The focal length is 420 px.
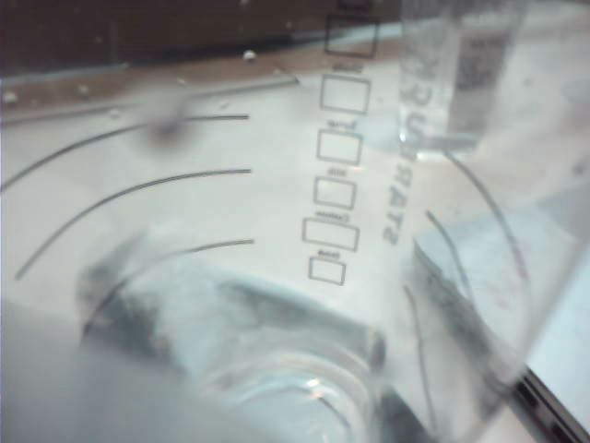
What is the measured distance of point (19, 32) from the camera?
455 mm

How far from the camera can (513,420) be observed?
15.7 cm

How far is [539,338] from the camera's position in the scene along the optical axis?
166 mm

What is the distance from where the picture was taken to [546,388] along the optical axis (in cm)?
14.8
